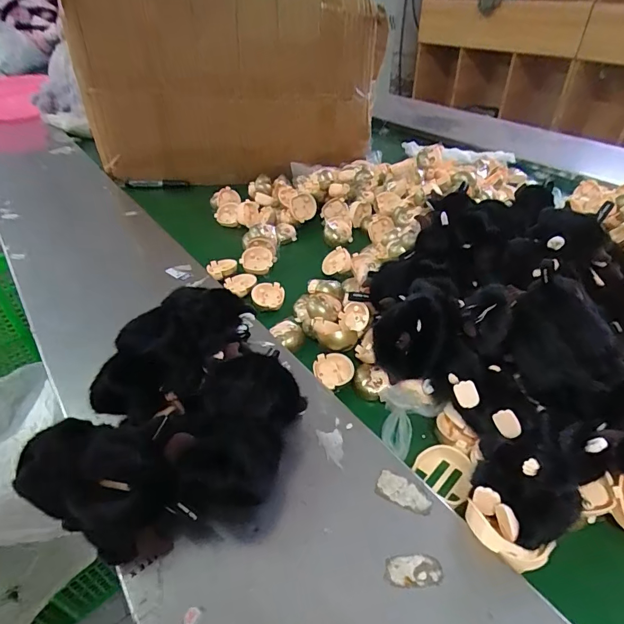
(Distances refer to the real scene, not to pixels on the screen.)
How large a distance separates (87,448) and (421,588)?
0.925ft

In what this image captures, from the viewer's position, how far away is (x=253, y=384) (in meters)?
0.372

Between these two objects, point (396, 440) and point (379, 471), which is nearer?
point (379, 471)

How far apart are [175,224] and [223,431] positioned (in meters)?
0.652

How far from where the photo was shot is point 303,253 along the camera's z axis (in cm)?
74.0

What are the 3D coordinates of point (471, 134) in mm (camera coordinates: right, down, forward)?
(430, -477, 1127)

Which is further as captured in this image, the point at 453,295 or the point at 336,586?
the point at 453,295

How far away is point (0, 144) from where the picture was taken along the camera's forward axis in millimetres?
1278

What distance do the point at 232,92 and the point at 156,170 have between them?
10.57 inches

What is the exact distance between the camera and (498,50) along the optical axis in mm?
2142

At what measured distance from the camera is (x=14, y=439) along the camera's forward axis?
1.949ft

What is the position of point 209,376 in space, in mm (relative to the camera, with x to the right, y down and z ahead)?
(-97, 61, 395)

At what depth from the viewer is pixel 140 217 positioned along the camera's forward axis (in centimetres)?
79.4

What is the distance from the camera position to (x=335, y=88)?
109.0 centimetres

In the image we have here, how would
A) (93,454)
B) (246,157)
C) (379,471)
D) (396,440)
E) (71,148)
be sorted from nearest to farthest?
(93,454), (379,471), (396,440), (246,157), (71,148)

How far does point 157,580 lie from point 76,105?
50.02 inches

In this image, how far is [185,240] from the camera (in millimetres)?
909

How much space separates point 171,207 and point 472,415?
2.464ft

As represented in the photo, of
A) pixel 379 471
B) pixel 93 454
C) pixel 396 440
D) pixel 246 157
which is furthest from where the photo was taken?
pixel 246 157

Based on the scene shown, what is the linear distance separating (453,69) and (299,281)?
2.399 metres

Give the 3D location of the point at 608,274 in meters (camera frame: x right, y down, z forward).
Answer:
(0.363, -0.046, 0.512)

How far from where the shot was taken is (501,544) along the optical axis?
0.314 meters

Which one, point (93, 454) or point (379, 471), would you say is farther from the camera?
point (379, 471)
